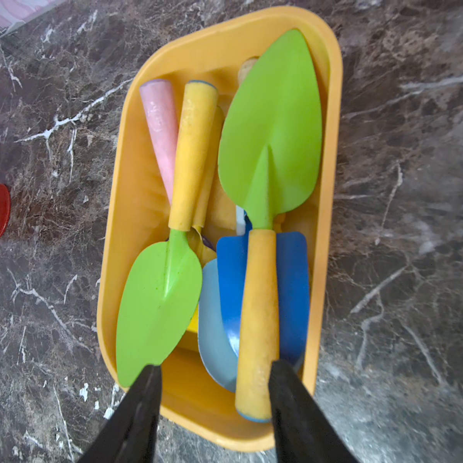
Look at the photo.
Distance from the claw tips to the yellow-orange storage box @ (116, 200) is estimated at 15.8 cm.
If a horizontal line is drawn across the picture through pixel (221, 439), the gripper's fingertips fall above it.
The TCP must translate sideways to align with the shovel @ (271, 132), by 3.7 cm right.
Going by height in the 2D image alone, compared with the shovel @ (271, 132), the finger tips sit lower.
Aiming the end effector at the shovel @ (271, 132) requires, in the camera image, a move up.
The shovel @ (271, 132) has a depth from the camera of 16.3 cm.
